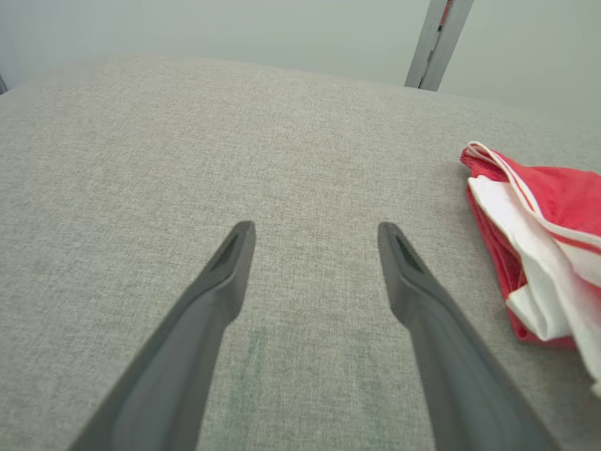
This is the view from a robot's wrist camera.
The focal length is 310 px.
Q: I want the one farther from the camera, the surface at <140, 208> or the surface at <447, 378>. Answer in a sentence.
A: My answer is the surface at <140, 208>.
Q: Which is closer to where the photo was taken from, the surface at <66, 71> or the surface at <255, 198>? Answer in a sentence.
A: The surface at <255, 198> is nearer the lens.
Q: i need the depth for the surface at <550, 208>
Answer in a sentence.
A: It's about 0.178 m away.
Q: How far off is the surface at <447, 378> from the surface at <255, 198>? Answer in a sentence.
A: It comes to 0.157 m.
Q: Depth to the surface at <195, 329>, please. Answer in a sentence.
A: It's roughly 0.070 m from the lens.
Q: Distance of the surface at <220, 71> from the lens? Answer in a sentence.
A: That's 0.340 m.
